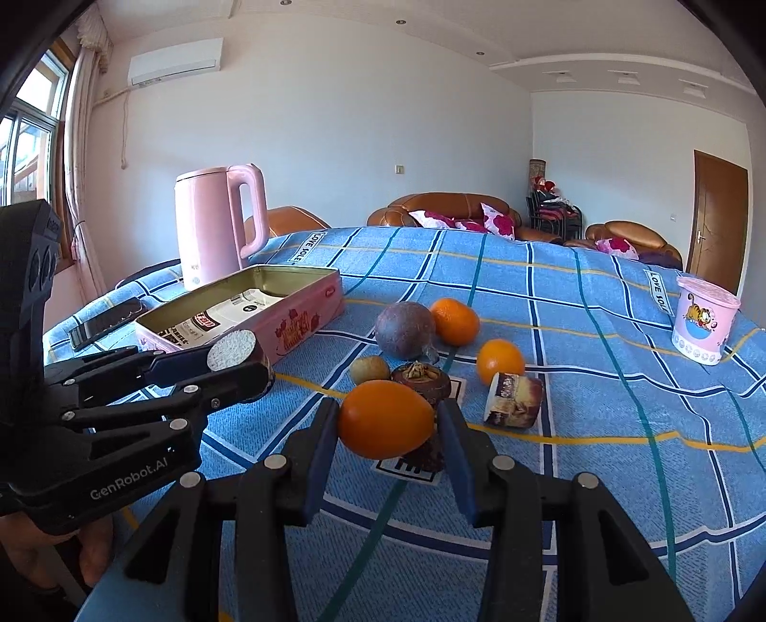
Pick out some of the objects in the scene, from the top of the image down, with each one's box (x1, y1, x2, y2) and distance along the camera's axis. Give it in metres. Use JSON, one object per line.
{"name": "pink electric kettle", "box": [175, 164, 270, 290], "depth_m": 0.424}
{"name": "brown leather sofa", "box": [367, 192, 563, 244], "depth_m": 2.755}
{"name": "brown leather sofa", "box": [244, 206, 330, 243], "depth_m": 1.257}
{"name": "pink rectangular tin box", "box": [135, 265, 344, 364], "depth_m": 0.241}

